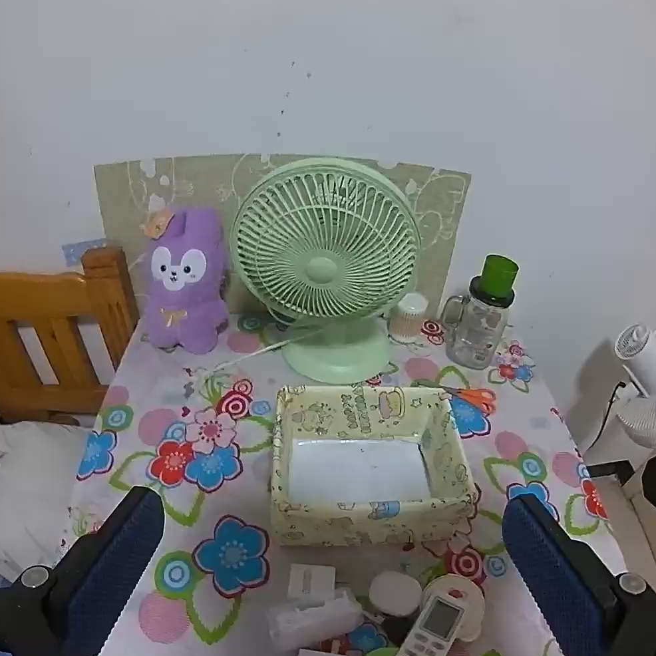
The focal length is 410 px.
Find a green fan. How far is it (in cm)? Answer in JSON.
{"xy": [323, 239], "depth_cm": 40.5}
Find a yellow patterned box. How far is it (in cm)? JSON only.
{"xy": [371, 465], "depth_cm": 49.6}
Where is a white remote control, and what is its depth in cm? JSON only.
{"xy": [423, 651], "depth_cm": 31.3}
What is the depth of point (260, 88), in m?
0.46
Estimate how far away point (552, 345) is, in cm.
83.3
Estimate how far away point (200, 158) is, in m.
0.53
